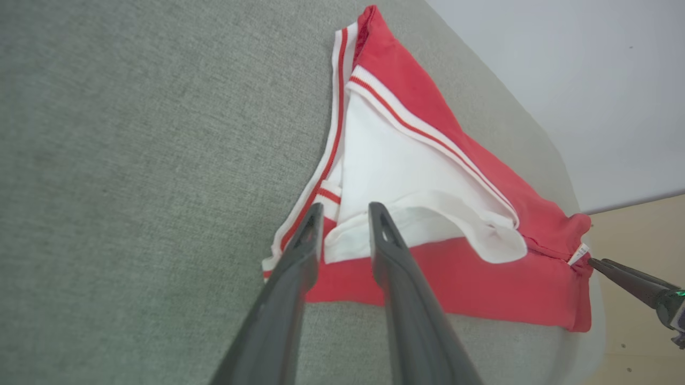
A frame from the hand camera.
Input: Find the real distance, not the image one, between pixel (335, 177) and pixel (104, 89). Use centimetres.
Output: 11.0
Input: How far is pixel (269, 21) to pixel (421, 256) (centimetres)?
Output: 17.7
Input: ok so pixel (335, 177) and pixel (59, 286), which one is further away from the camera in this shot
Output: pixel (335, 177)
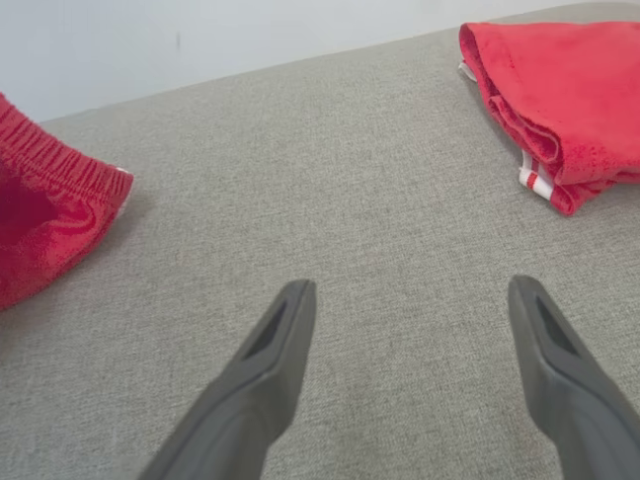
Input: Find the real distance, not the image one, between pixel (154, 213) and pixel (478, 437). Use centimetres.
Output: 20.2
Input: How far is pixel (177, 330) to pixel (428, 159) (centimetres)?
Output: 14.6
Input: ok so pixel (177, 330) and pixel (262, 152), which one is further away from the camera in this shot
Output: pixel (262, 152)
